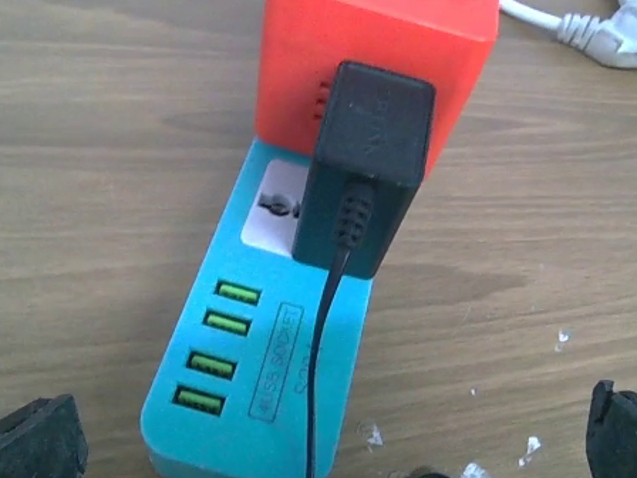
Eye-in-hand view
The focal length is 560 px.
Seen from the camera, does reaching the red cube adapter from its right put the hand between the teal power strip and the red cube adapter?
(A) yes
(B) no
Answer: B
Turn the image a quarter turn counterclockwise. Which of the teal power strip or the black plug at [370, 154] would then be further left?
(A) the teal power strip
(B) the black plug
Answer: B
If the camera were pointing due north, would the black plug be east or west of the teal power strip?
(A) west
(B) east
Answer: B
